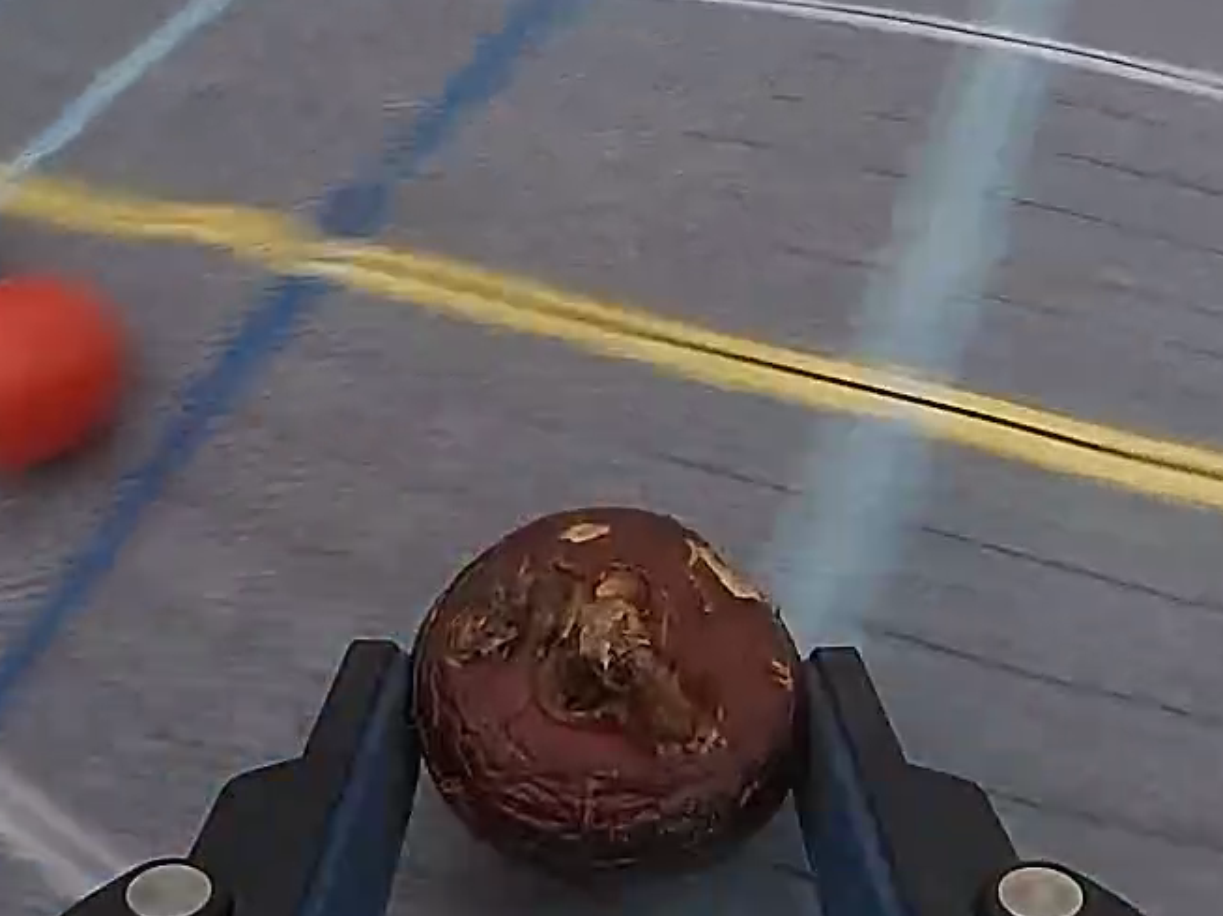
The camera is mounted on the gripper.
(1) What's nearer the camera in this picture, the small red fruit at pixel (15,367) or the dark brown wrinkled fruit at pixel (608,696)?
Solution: the dark brown wrinkled fruit
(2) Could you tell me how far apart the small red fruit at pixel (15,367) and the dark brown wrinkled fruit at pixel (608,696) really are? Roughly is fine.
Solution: 0.11 m
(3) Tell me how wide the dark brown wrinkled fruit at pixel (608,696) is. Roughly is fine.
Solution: 0.04 m
